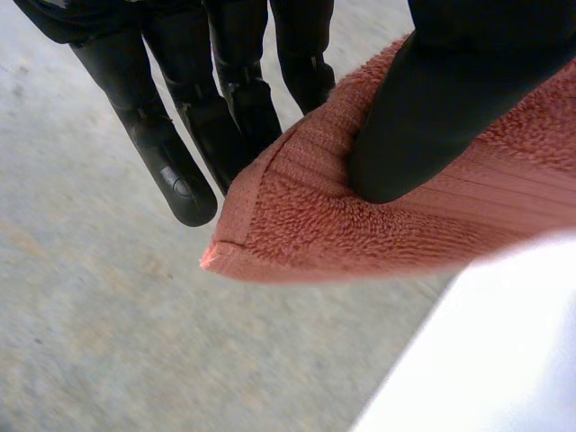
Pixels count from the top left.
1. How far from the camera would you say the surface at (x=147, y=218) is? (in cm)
57.4
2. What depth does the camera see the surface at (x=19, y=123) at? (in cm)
57.9
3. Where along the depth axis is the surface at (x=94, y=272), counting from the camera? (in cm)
55.6
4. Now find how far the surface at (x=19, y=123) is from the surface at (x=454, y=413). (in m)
0.754
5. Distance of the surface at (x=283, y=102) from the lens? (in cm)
62.0
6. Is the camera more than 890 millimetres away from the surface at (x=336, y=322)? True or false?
false
